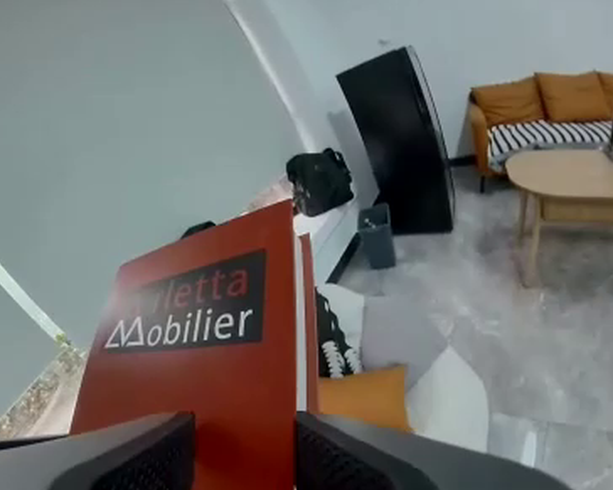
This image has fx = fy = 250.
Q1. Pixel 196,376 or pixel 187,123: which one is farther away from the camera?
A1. Pixel 187,123

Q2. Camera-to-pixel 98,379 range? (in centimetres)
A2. 11.2 centimeters

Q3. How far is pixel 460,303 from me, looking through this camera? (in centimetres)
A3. 113.4 centimeters

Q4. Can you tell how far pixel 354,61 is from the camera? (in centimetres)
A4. 215.4 centimeters

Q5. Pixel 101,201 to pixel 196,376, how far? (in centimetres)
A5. 92.7 centimeters

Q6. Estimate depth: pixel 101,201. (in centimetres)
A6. 71.9 centimeters

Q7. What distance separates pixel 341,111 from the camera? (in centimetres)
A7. 178.7 centimeters

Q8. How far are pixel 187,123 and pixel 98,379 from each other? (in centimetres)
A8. 118.7 centimeters

